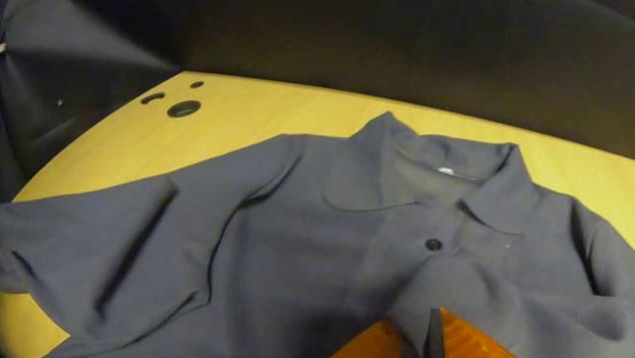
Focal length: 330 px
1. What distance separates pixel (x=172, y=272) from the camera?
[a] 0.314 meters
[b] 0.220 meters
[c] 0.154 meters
b
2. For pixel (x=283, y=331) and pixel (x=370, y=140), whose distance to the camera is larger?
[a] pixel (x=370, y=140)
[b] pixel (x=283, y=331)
a
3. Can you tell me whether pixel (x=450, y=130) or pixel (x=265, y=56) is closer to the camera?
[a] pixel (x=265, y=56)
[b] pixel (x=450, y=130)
b
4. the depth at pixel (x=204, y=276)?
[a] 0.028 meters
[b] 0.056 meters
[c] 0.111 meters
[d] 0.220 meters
d
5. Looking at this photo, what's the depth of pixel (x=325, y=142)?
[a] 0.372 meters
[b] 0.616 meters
a
